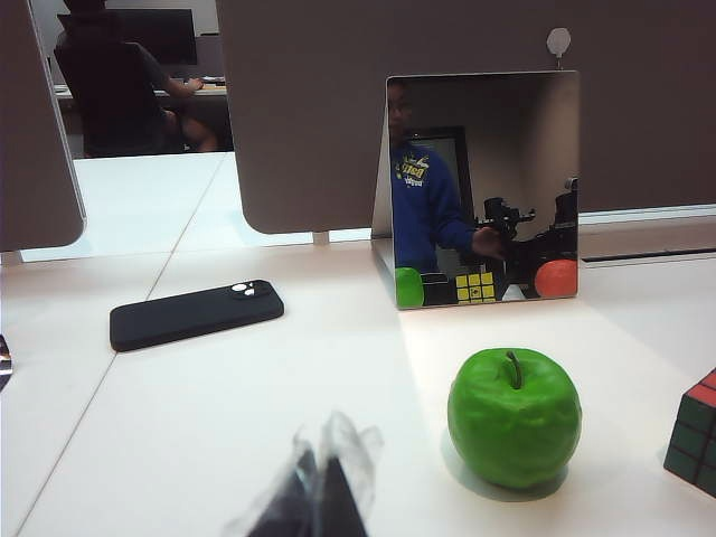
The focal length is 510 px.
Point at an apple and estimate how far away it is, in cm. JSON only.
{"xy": [514, 417], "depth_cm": 28.1}
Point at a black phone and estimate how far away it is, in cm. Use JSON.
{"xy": [196, 314], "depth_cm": 50.5}
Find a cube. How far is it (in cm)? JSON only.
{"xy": [696, 432], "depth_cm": 30.2}
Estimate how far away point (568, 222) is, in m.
0.535
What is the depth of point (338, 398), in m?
0.397
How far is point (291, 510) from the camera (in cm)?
8.0
